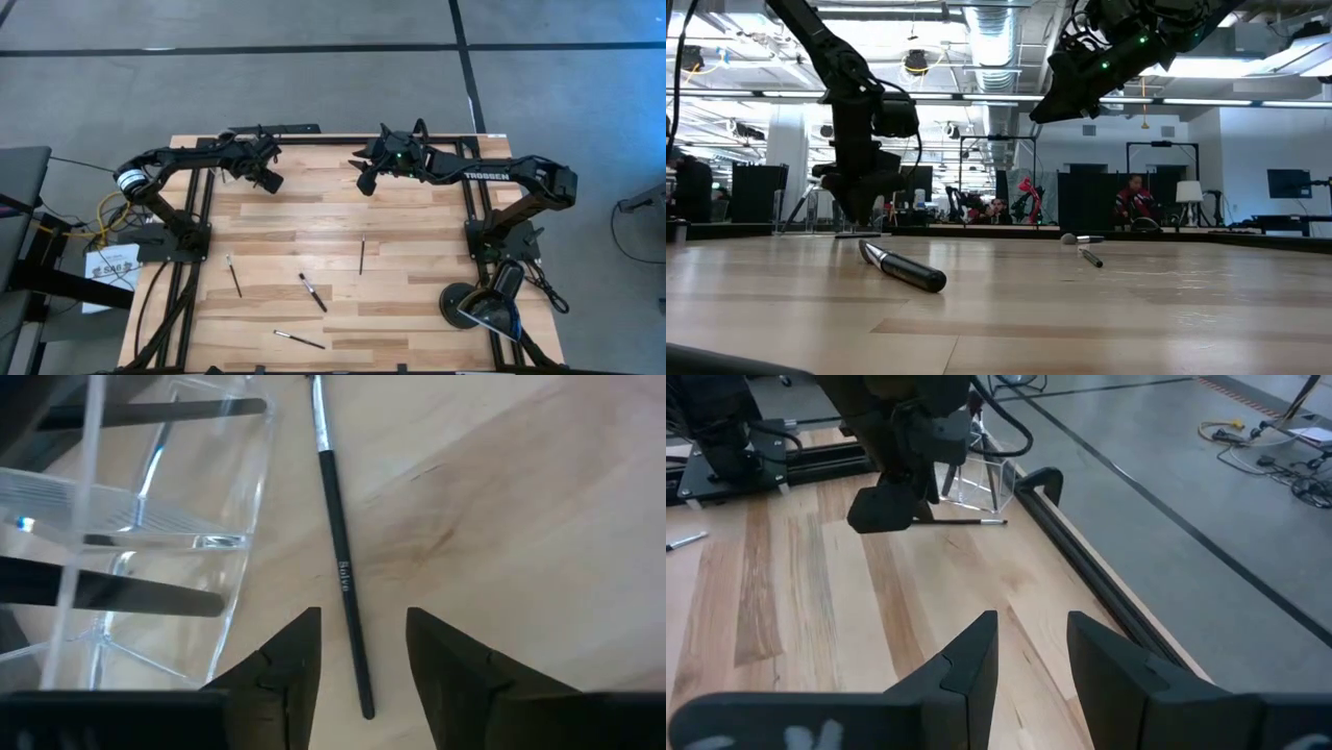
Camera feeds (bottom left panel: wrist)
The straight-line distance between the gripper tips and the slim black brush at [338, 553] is 3.1 centimetres.
